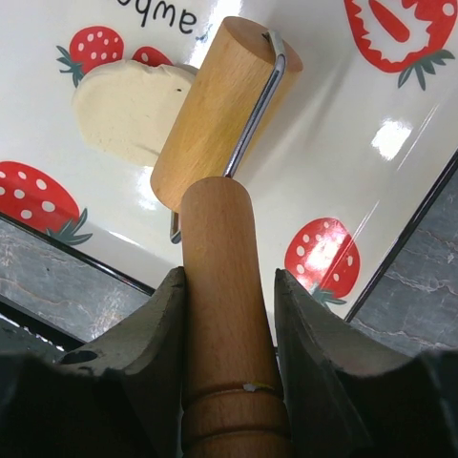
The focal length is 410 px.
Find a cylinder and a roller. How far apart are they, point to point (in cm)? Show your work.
Cylinder: pixel (239, 59), depth ≈ 16.5 cm
Roller: pixel (234, 417), depth ≈ 9.9 cm
Gap in the image plane ≈ 11.4 cm
Depth gap = 16.5 - 9.9 = 6.6 cm
Distance = √(gap in the image plane² + depth gap²) = √(11.4² + 6.6²) = 13.2 cm
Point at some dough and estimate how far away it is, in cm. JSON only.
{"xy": [130, 93], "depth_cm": 23.5}
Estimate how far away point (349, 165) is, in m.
0.226
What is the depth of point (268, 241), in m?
0.255
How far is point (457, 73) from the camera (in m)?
0.197
